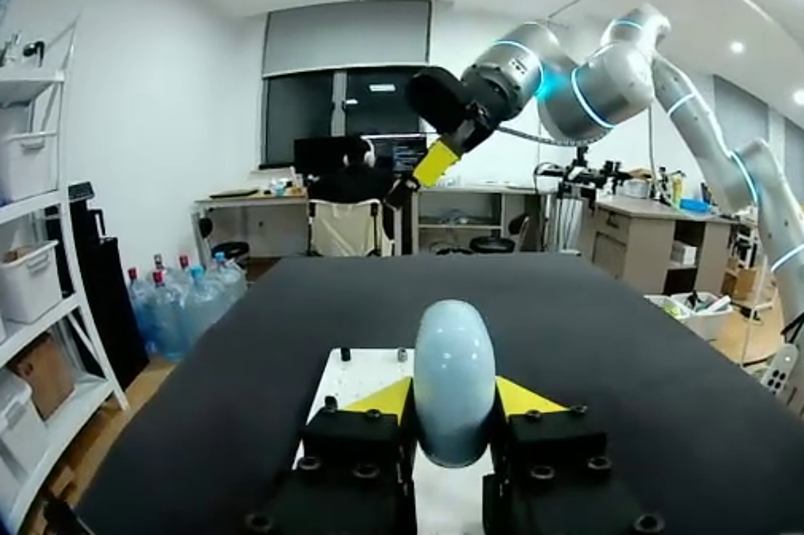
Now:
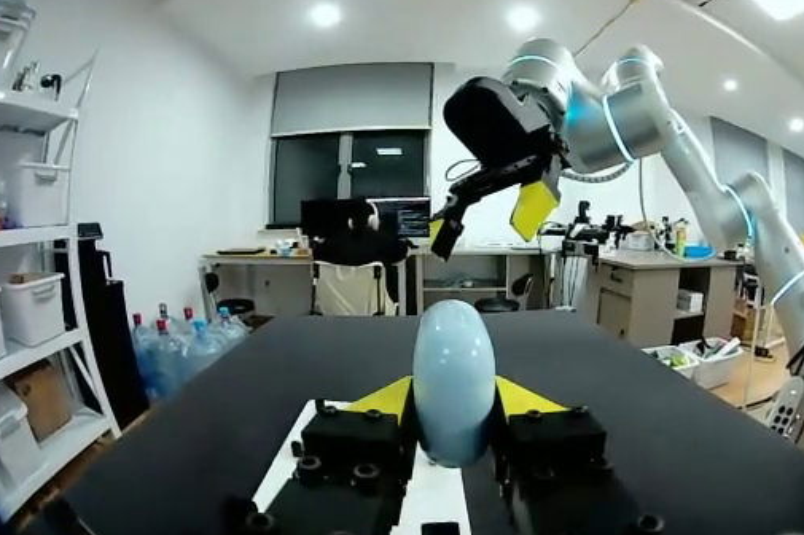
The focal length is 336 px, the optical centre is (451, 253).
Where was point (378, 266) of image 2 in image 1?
[374, 203]
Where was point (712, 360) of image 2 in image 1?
[702, 314]
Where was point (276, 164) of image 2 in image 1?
[268, 104]
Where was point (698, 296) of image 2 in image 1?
[691, 250]
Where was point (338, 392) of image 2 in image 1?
[357, 338]
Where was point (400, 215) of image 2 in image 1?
[395, 152]
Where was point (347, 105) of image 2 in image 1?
[341, 43]
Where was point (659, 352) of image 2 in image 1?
[653, 300]
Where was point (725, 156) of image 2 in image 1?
[725, 115]
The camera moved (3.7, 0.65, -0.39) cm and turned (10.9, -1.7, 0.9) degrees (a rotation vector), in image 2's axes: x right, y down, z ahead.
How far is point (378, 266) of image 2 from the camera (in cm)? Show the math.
Match in image 1: (374, 203)
Lens distortion: small
Corrected for the turn = (374, 203) rotated by (-10.9, 1.7, -0.9) degrees = (385, 269)
Disparity in x = 385 - 378 = 7 px, too small to triangulate
Depth ≈ 178.0 cm
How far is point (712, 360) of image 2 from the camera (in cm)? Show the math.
Match in image 1: (702, 314)
Lens distortion: too large to triangulate
Depth ≈ 129.8 cm
